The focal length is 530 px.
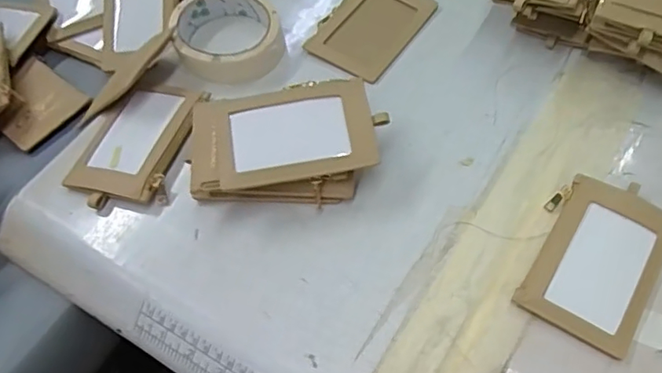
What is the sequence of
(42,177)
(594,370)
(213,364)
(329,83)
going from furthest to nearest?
(42,177)
(329,83)
(213,364)
(594,370)

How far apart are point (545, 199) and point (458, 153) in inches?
2.88

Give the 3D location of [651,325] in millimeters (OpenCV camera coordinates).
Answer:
(201, 87, 312)

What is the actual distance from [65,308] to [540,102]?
15.76 inches

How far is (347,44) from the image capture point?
0.468 metres

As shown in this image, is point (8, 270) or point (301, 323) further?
point (8, 270)

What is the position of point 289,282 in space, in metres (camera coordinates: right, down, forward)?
(-0.027, 0.065, 0.364)

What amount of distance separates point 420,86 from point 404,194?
105 mm

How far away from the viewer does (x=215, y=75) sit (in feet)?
1.506

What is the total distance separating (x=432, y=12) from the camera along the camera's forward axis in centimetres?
47.9

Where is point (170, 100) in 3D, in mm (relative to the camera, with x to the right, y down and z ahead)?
(-128, -69, 449)

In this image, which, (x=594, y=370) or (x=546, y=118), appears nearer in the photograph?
(x=594, y=370)

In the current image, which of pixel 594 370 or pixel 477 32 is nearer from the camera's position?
pixel 594 370

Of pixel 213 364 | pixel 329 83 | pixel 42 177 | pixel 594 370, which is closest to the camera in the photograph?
pixel 594 370

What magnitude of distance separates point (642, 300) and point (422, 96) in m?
0.223

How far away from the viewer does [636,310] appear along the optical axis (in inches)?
12.41

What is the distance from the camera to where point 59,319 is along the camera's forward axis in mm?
420

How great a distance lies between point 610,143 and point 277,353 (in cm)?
28.3

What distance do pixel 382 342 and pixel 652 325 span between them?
0.558 ft

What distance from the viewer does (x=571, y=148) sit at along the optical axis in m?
0.387

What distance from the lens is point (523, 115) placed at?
0.411m

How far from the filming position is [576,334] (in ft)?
1.036

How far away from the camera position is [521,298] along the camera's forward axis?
1.081ft
